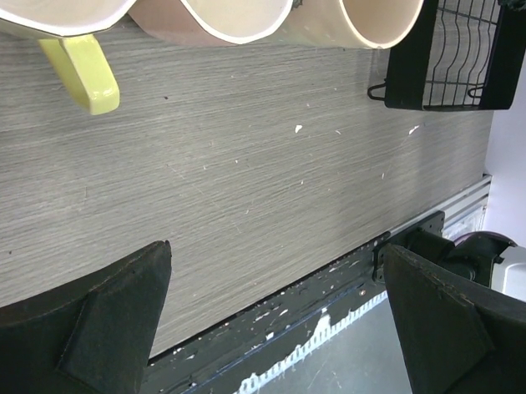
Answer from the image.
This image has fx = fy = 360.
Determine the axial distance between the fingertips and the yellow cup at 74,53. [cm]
7.2 centimeters
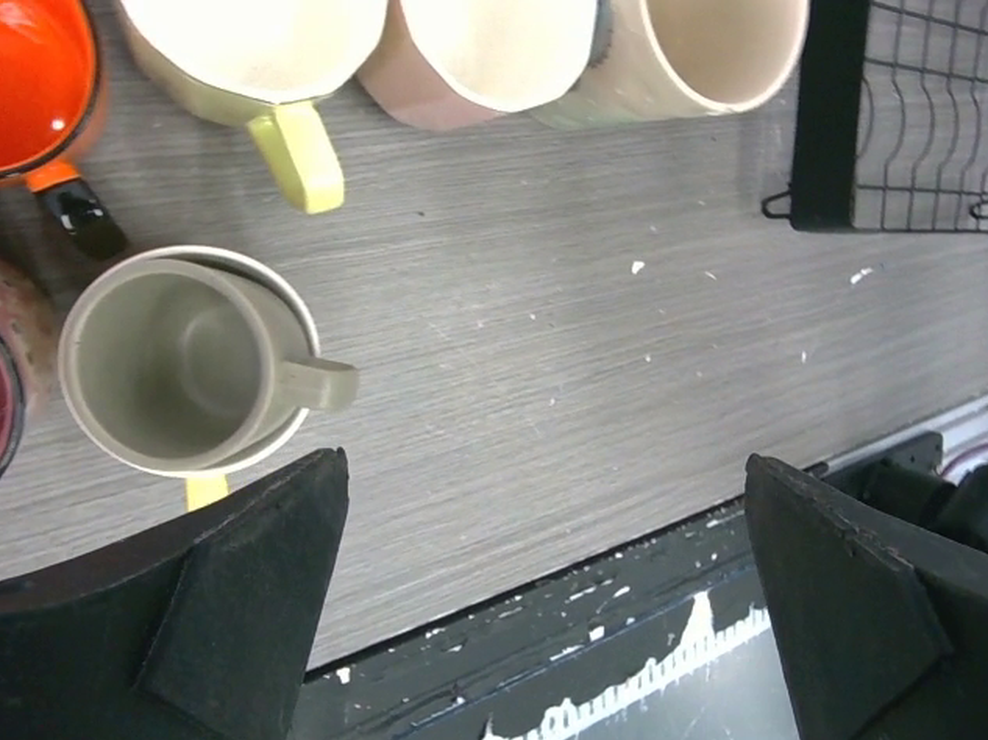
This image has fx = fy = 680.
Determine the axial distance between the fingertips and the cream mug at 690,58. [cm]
25.8 centimeters
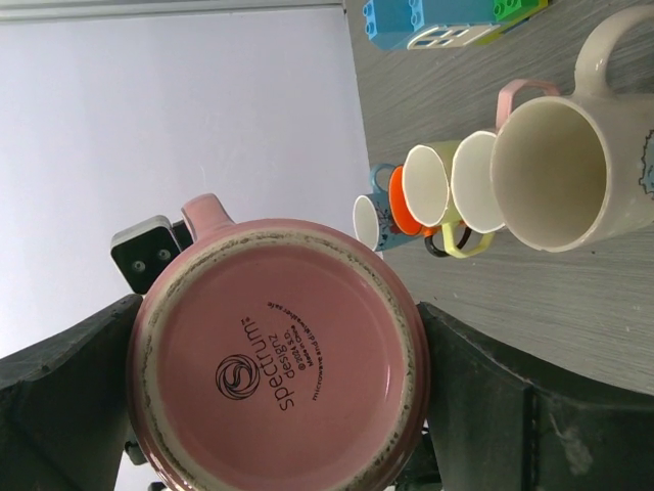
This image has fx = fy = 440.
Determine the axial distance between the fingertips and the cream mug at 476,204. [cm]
19.0 centimeters
